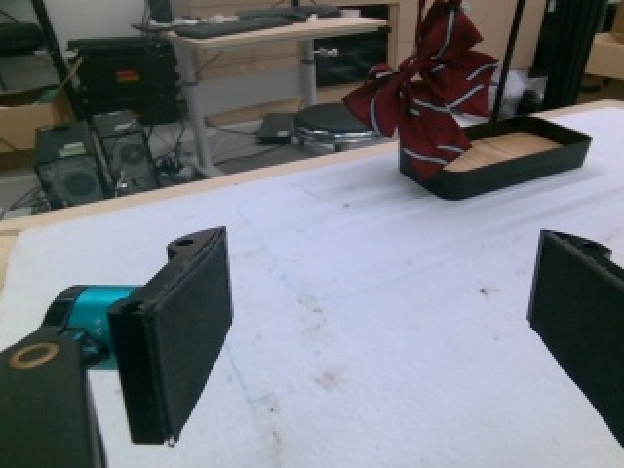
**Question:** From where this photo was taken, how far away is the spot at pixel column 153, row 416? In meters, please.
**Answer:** 0.071

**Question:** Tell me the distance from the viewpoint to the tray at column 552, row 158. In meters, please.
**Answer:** 0.421

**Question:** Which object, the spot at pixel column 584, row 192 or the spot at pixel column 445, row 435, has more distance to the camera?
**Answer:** spot at pixel column 584, row 192

